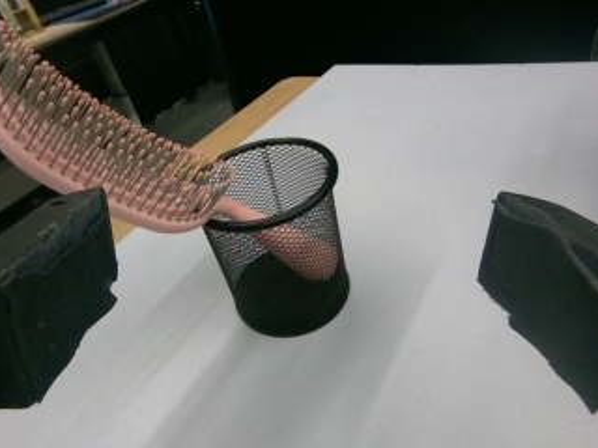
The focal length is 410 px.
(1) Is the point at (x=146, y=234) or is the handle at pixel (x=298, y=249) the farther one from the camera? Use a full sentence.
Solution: Of the two, the point at (x=146, y=234) and the handle at pixel (x=298, y=249), the farther is the point at (x=146, y=234).
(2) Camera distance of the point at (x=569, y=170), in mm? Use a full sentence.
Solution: Relative to the camera, the point at (x=569, y=170) sits at a depth of 342 millimeters.
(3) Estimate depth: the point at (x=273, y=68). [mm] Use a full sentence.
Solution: The z-distance from the camera to the point at (x=273, y=68) is 1462 millimeters.
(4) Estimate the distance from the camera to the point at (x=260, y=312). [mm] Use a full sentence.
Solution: The image puts the point at (x=260, y=312) at a depth of 258 millimeters.
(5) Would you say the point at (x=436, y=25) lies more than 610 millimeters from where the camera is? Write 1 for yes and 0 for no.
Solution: 1
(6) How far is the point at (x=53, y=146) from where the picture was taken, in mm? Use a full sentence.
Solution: The point at (x=53, y=146) lies at roughly 150 millimeters from the camera.
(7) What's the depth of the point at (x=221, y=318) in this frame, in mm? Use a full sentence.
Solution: The distance from the camera to the point at (x=221, y=318) is 287 millimeters.
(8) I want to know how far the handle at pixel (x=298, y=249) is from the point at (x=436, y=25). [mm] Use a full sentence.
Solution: The handle at pixel (x=298, y=249) and the point at (x=436, y=25) sit about 1060 millimeters from each other.
